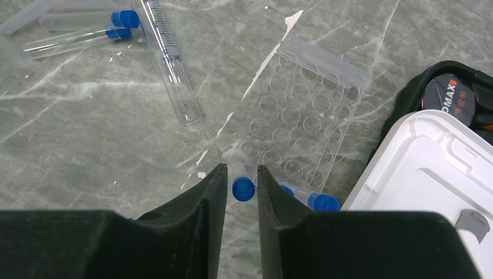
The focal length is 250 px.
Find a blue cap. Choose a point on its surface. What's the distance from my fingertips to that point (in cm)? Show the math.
Where the fingertips would meet: at (241, 170), depth ≈ 14.9 cm
Blue cap: at (243, 187), depth ≈ 14.0 cm
Ahead = object depth − fingertip depth = 14.0 − 14.9 = -0.9 cm
Right of the fingertips ≈ 0.2 cm
Down from the fingertips ≈ 0.9 cm
Straight-line distance = √(ahead² + right² + down²) = √((-0.9)² + 0.2² + 0.9²) = 1.3 cm
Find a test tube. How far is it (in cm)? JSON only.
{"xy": [102, 20], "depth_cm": 21.0}
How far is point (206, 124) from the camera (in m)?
0.222
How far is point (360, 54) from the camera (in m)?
0.239
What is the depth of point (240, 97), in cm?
22.6
